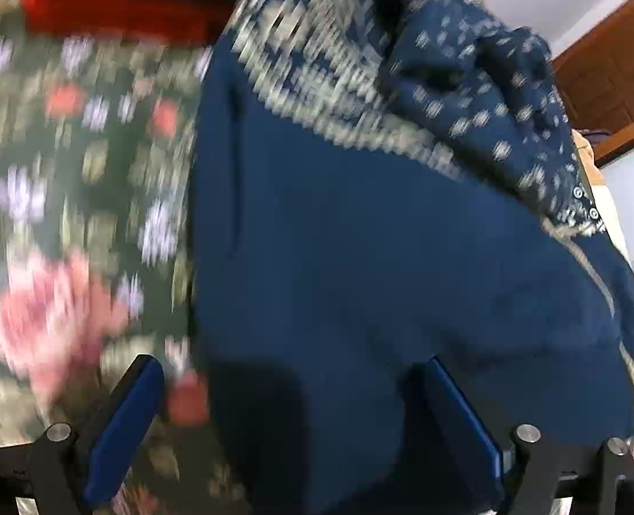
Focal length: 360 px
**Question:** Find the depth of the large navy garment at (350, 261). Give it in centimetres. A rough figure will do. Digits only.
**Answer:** 14

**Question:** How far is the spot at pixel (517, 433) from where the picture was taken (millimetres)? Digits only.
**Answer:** 69

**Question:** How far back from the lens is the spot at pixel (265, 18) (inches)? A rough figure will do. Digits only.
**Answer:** 7

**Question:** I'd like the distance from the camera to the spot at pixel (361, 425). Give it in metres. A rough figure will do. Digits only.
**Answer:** 0.11

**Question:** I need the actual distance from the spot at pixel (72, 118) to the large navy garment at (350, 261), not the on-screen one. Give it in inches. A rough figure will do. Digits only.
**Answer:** 6

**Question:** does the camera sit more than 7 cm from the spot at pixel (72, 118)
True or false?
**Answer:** true

